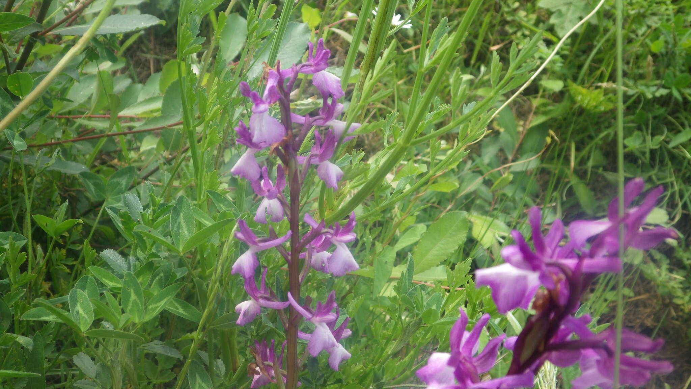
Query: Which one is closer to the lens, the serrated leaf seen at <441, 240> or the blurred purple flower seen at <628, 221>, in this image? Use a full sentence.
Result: Measured from the camera, the closer of the serrated leaf seen at <441, 240> and the blurred purple flower seen at <628, 221> is the blurred purple flower.
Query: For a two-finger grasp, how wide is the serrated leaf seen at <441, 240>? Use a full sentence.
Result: The span of the serrated leaf seen at <441, 240> from edge to edge is 1.4 centimeters.
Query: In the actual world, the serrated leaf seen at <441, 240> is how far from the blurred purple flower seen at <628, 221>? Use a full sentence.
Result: The serrated leaf seen at <441, 240> and the blurred purple flower seen at <628, 221> sit about 17.3 centimeters from each other.
